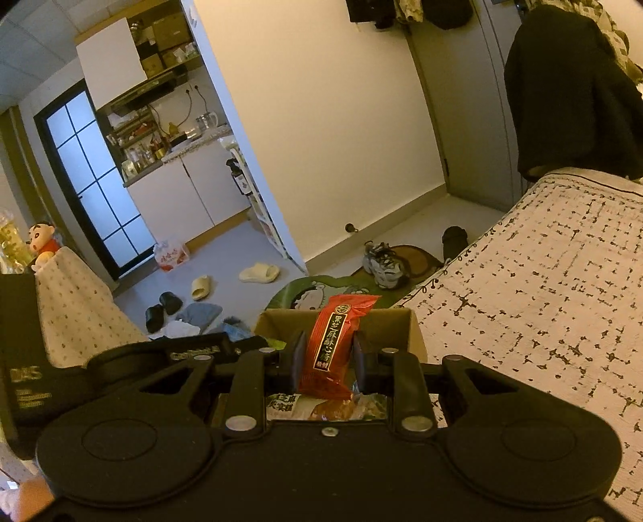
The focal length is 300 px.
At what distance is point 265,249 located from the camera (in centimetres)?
170.3

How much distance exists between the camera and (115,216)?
7.246 feet

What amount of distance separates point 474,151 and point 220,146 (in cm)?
172.6

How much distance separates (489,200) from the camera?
1296mm

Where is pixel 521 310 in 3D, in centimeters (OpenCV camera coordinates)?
(21.4, 5.2, 28.4)

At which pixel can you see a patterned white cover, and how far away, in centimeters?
(543, 300), 27.8 centimeters

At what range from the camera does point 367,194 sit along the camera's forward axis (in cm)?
133.3

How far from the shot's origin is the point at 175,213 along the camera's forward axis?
2.045 m

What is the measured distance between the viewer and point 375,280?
1.121 meters

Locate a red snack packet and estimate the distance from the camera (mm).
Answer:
(332, 341), 126 mm

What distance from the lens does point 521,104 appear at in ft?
1.672

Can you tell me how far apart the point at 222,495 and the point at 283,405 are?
23.0 cm

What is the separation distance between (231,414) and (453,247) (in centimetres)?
113.3

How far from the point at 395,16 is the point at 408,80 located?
1.154 ft

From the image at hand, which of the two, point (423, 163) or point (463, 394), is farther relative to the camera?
point (423, 163)

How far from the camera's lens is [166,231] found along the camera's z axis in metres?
2.060

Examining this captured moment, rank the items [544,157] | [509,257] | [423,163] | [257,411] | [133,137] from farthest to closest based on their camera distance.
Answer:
[133,137] > [423,163] > [544,157] > [509,257] > [257,411]

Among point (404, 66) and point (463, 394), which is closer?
point (463, 394)

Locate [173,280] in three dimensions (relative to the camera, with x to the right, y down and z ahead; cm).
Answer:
(-106.6, 11.0, 185.0)
